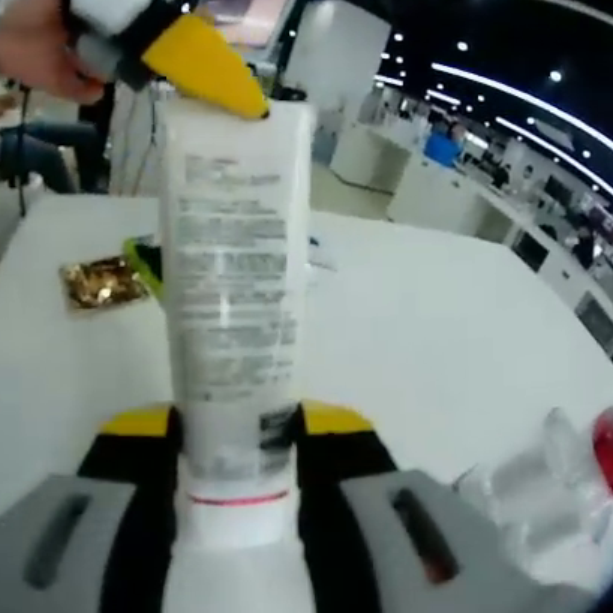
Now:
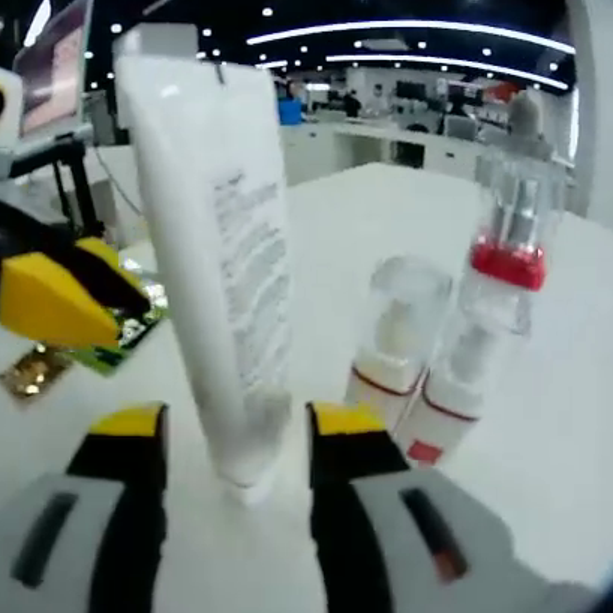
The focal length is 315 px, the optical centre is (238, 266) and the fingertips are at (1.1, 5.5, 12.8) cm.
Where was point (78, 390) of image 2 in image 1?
[136, 331]
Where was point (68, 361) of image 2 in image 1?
[144, 292]
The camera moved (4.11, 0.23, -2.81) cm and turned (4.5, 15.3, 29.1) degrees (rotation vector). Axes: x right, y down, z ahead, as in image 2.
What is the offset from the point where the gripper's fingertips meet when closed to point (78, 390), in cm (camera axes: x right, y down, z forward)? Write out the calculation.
Match in image 1: (136, 331)
Lens distortion: too large to triangulate
Estimated depth ≈ 21.1 cm
Right of the camera ≈ -12.6 cm
Down from the camera ≈ 9.8 cm
Offset = (right, down, depth) - fingertips = (-12.6, 9.8, 21.1) - (1.1, 5.5, 12.8) = (-13.7, 4.3, 8.3) cm
Between the fingers? no
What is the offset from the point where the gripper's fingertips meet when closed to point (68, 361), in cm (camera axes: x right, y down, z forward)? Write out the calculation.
Match in image 1: (144, 292)
Lens distortion: too large to triangulate
Estimated depth ≈ 23.8 cm
Right of the camera ≈ -15.0 cm
Down from the camera ≈ 8.4 cm
Offset = (right, down, depth) - fingertips = (-15.0, 8.4, 23.8) - (1.1, 5.5, 12.8) = (-16.1, 2.9, 11.0) cm
Between the fingers? no
